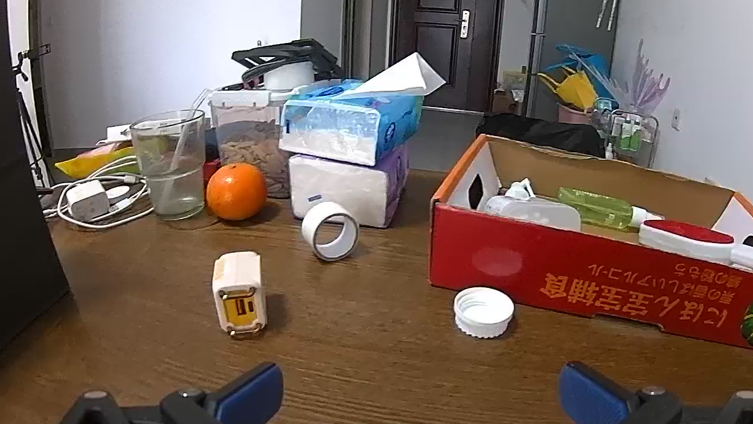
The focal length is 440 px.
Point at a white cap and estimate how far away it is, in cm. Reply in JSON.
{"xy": [484, 312], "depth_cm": 29.3}
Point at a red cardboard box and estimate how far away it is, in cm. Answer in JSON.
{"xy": [600, 279], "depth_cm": 29.5}
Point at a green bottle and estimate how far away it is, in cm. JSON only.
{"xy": [597, 207], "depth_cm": 45.5}
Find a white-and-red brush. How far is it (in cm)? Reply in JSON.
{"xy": [734, 250], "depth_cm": 30.7}
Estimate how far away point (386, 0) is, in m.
3.895
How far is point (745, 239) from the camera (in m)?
0.379
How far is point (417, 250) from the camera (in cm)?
39.1
